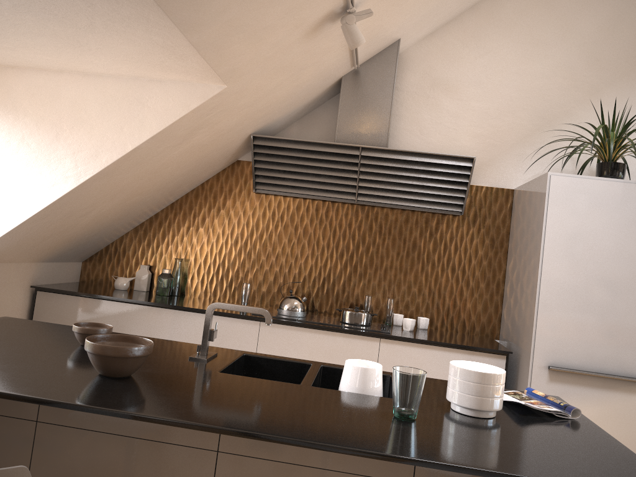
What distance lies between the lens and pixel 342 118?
12.5 feet

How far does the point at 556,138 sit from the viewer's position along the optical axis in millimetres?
3963

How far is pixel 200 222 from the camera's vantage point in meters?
4.18

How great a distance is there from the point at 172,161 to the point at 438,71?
6.74ft

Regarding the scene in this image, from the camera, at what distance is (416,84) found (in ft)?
13.4

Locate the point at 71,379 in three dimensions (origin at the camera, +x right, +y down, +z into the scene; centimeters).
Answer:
(-73, 49, 162)

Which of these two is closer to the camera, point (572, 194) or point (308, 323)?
point (572, 194)

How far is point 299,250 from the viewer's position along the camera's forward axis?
4.08 metres

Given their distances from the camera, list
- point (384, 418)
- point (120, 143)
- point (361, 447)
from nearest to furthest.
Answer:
point (361, 447), point (384, 418), point (120, 143)

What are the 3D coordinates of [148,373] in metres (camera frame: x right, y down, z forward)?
(-0.55, 0.52, 1.80)

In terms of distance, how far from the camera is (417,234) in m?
4.01

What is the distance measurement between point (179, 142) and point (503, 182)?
2.29 metres

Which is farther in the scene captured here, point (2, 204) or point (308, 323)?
point (308, 323)

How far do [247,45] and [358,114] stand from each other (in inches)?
52.2

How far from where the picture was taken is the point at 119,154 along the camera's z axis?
296 centimetres

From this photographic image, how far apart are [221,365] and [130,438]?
414mm

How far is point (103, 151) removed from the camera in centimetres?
297

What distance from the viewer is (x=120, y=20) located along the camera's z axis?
218cm

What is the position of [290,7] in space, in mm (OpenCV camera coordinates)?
(-126, -964, 2558)

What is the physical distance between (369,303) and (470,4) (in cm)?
230

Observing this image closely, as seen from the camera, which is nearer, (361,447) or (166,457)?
(361,447)

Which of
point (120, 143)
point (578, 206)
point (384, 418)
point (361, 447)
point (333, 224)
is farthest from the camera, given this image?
point (333, 224)

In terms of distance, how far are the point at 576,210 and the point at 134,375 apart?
100 inches
